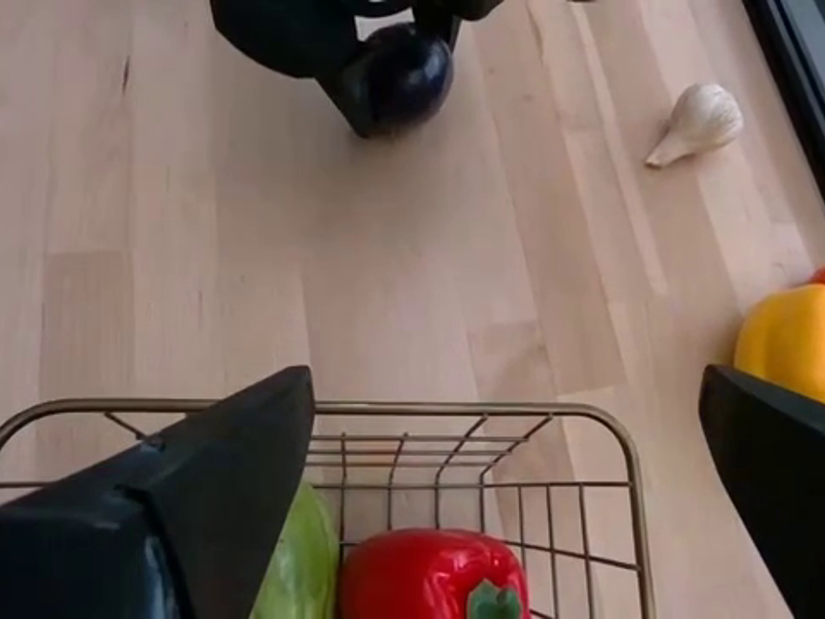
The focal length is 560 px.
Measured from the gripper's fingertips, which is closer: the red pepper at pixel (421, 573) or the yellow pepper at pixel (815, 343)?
the red pepper
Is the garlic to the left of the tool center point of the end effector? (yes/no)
no
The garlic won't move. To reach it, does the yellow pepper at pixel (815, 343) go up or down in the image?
up
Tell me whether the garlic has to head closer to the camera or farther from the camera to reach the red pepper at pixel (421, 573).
closer
